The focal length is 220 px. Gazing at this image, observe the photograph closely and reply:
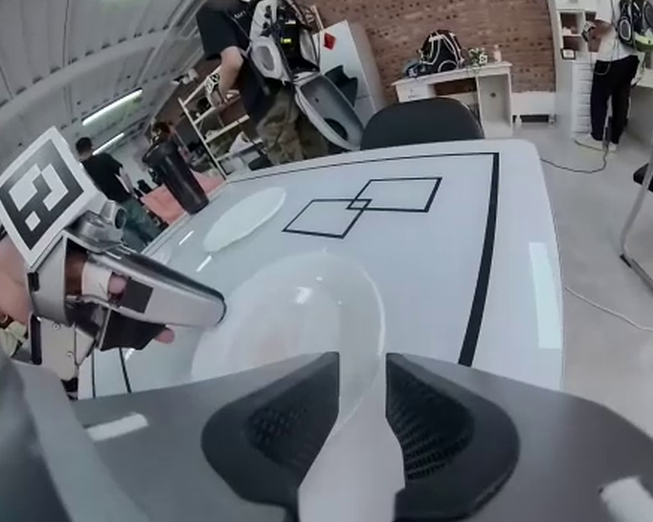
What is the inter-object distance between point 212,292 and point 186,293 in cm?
3.0

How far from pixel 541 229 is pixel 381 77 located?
10.394 ft

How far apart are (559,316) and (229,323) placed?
0.230m

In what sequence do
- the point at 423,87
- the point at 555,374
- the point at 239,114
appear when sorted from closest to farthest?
1. the point at 555,374
2. the point at 423,87
3. the point at 239,114

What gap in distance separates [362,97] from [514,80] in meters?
1.757

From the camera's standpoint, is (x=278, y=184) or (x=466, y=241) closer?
(x=466, y=241)

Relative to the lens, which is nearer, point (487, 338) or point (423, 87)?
point (487, 338)

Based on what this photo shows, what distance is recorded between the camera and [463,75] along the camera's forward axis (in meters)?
1.440

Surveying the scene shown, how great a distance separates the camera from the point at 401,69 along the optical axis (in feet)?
6.831

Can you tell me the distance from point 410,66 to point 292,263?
269.9 centimetres

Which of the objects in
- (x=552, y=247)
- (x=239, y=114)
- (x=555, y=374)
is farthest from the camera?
(x=239, y=114)

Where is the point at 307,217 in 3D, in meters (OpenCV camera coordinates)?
(-0.025, -0.053, 0.276)

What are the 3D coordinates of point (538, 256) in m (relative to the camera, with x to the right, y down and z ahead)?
(0.137, 0.000, 0.110)

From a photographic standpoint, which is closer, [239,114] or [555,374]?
[555,374]

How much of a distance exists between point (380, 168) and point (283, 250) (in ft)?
0.576

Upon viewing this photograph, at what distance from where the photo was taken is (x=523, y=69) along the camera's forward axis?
1343 millimetres

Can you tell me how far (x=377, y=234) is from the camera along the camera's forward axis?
0.649ft

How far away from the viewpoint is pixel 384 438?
0.091 meters

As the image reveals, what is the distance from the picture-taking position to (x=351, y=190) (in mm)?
278

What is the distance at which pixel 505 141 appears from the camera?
21.5 cm

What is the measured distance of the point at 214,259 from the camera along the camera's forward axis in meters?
0.307

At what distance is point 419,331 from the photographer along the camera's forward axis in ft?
0.401

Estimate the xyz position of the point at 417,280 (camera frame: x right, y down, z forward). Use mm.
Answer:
(62, 14, 146)
